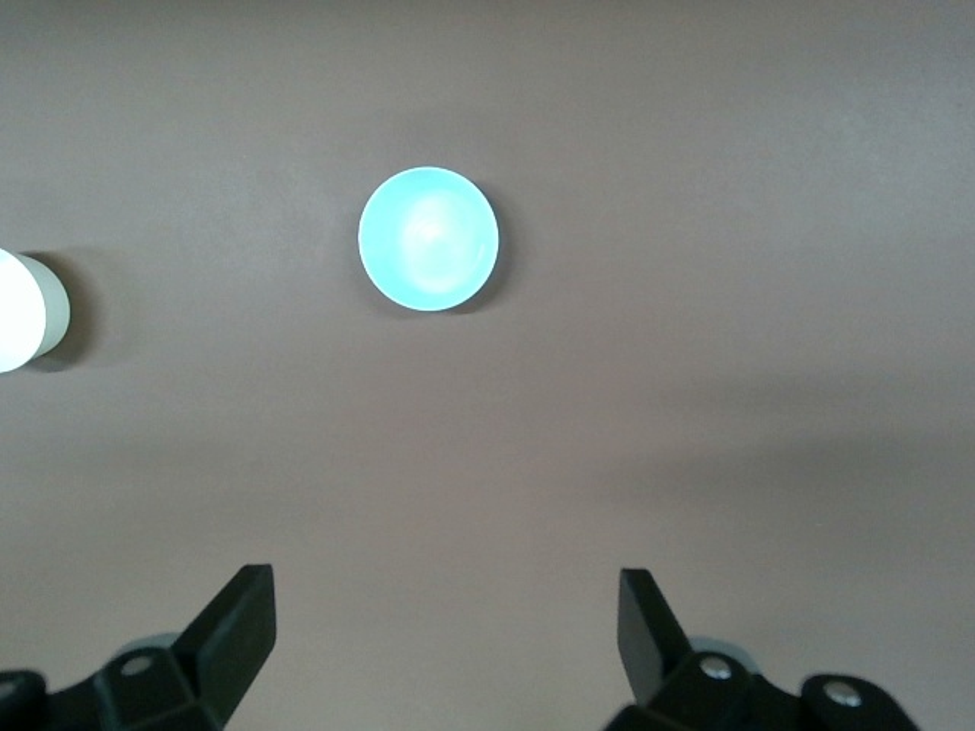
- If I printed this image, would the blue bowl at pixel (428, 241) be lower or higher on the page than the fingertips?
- Higher.
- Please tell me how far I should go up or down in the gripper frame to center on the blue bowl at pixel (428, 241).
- 13.1 cm up.
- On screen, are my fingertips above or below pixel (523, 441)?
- Below.
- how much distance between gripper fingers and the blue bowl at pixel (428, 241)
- 41.7 cm.
